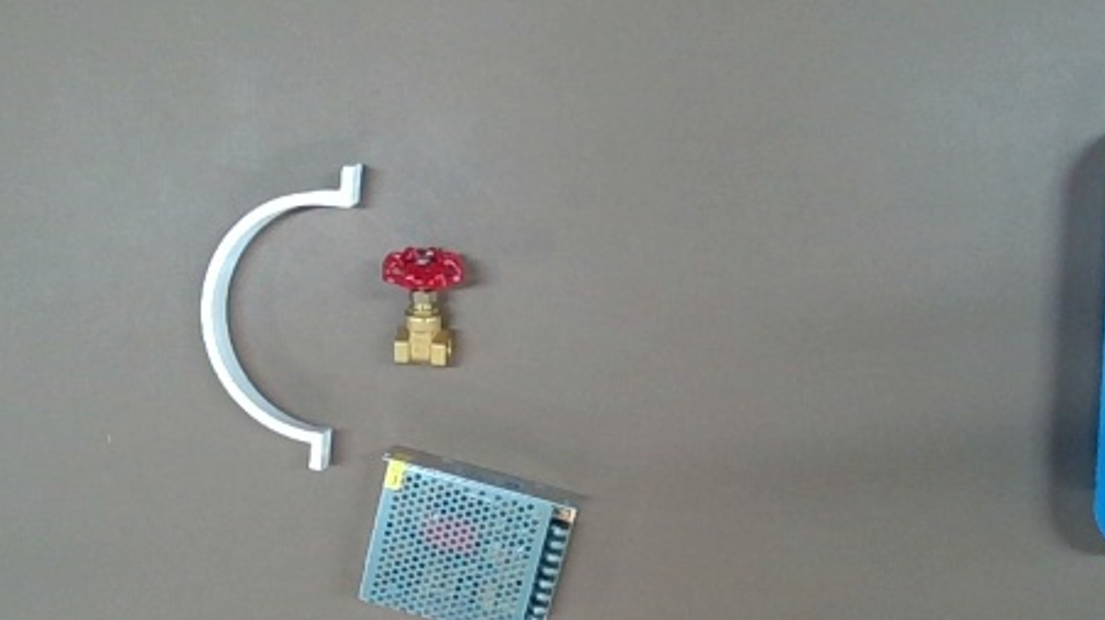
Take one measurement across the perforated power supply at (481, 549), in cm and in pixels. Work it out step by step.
Physical size ≈ 12.6 cm
Endpoints: (375, 521), (559, 571)
Size in pixels = √((559 − 375)² + (571 − 521)²) = 191 px
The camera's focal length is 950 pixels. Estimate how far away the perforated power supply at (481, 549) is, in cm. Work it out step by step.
Distance = focal length × physical size / size in pixels = 950 × 12.6 / 191 = 62.7 cm
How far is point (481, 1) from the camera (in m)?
0.587
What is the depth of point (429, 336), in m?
0.605
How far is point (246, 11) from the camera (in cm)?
60.1
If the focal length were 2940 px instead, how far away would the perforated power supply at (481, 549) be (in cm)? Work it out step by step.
Distance = focal length × physical size / size in pixels = 2940 × 12.6 / 191 = 193.9 cm
